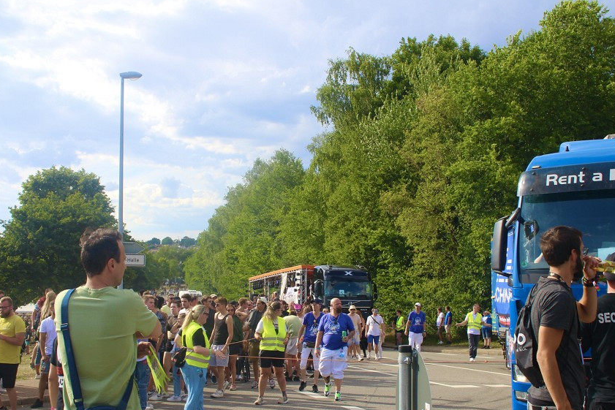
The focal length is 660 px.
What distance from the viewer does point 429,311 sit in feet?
107

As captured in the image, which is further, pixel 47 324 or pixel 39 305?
pixel 39 305

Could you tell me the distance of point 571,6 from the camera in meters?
28.4

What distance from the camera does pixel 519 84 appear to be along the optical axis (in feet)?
91.1

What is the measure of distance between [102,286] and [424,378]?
183cm

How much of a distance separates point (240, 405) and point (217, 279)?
63.8 metres

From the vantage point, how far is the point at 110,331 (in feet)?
10.8

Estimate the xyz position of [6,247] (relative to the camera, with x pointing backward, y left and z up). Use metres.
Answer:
(-43.07, 19.87, -2.80)

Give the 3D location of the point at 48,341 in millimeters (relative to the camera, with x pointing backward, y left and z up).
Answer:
(-9288, 3701, -1955)

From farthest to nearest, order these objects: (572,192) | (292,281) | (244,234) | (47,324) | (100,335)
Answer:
(244,234) > (292,281) > (47,324) > (572,192) > (100,335)

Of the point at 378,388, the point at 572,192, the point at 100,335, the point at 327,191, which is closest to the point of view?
the point at 100,335

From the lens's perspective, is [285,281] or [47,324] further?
[285,281]

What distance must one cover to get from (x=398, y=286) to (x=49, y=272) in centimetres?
2396

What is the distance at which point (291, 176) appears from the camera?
5686cm

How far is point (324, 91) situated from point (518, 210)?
119 feet

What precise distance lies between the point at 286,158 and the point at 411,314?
40.3 meters

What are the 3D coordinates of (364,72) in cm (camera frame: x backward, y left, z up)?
(-4281, -367, 853)

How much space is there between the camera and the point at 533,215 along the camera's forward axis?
295 inches

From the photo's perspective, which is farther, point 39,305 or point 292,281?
point 292,281

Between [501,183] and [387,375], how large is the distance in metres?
12.7

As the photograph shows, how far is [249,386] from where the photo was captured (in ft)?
48.6

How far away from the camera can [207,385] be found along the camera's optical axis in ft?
48.1

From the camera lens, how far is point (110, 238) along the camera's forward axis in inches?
137
